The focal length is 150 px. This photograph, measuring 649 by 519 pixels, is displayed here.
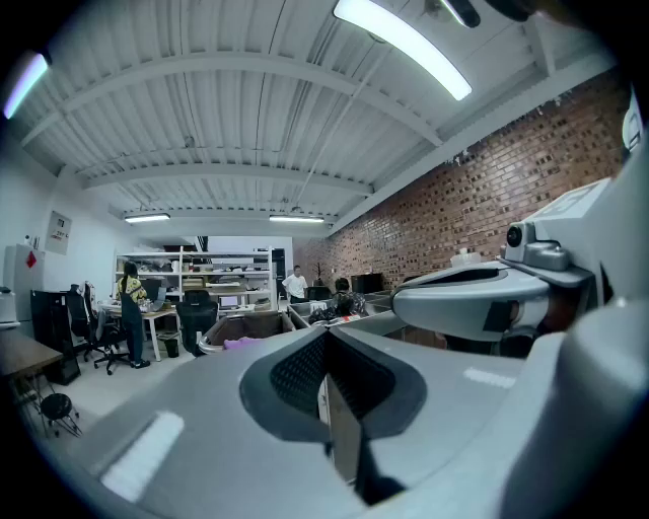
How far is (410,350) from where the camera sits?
0.210 feet

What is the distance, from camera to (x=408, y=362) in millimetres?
55

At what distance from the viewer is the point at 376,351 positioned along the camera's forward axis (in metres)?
0.07

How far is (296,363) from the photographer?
0.07m

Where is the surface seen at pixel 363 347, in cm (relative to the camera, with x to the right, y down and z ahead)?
(2.1, 5.1, 7.2)

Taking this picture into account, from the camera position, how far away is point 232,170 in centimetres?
240.7

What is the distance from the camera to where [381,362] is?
5.8 centimetres

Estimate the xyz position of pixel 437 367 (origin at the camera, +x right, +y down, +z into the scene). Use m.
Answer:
(0.048, 0.050, 0.047)

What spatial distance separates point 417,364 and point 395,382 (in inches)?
0.57

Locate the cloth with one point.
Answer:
(244, 344)

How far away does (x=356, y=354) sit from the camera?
0.235ft

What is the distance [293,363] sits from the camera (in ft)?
0.23
